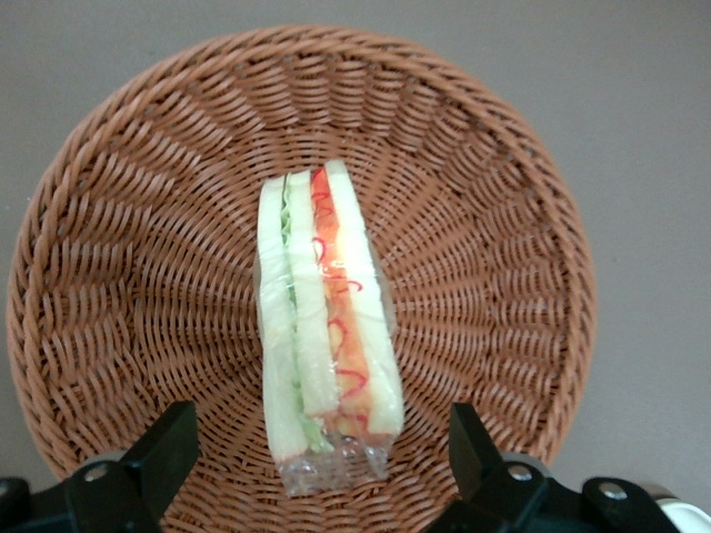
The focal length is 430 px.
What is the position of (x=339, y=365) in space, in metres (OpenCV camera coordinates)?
(-0.007, 0.035, 0.160)

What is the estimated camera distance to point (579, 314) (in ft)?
0.741

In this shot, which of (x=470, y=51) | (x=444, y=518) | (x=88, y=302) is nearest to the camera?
(x=444, y=518)

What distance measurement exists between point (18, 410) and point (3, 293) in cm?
6.9

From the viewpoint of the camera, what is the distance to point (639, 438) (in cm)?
30.3

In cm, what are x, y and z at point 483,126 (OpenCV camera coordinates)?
(6.4, -7.5, 22.1)

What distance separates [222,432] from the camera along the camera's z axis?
253mm

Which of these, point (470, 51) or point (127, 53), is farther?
point (470, 51)

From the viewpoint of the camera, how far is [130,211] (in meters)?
0.231

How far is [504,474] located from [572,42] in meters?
0.282

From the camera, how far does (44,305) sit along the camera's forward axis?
0.683 feet

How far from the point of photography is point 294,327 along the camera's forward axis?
0.567 ft

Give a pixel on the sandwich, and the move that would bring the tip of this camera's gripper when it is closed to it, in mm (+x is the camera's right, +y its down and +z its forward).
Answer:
[323, 333], offset (-1, -28, 6)

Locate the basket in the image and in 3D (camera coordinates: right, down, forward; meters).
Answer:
[112,278], at (-0.136, 0.003, 0.237)

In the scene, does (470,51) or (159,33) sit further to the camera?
(470,51)

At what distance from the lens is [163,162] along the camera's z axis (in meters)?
0.228

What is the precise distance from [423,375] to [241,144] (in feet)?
0.571

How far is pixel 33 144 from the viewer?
0.242m
